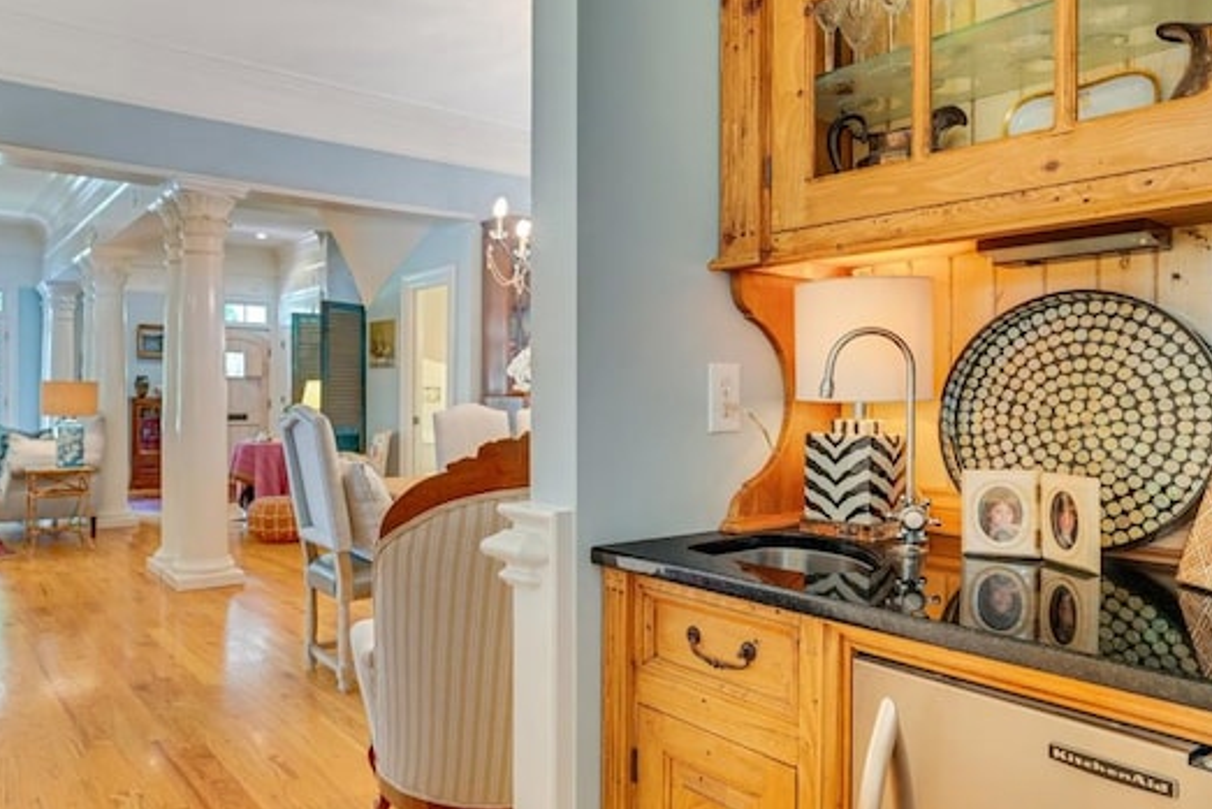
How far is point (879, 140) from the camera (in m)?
1.459
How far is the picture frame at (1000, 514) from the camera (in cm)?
132.2
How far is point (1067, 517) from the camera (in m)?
1.255
